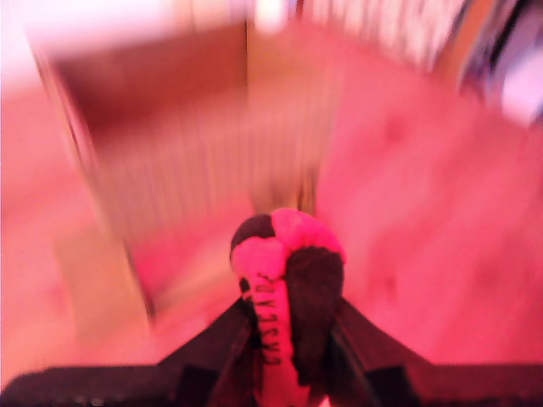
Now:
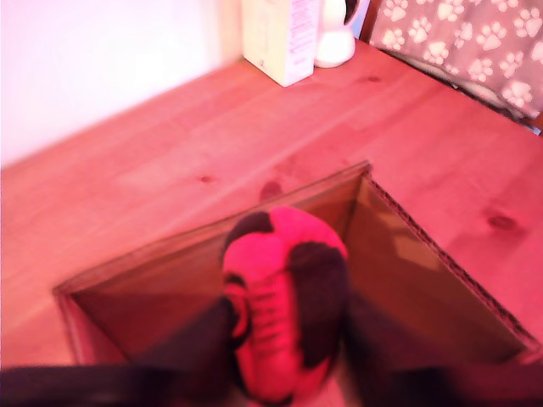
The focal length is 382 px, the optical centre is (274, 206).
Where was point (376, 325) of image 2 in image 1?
on the gripper
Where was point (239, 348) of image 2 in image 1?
on the gripper
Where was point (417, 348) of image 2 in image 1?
on the gripper
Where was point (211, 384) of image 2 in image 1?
on the gripper
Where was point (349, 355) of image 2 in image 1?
on the gripper
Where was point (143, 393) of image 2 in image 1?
on the gripper
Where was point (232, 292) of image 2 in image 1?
on the gripper
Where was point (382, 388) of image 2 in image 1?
on the gripper
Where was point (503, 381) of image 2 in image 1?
on the gripper
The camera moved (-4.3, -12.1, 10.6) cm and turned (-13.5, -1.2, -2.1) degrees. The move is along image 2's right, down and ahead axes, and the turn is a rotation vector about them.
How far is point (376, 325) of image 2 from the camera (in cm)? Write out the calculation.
Match in image 1: it moves with the camera, so can't triangulate
Estimated depth: about 9.3 cm
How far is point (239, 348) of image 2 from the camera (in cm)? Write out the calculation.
Match in image 1: it moves with the camera, so can't triangulate
Estimated depth: about 9.4 cm
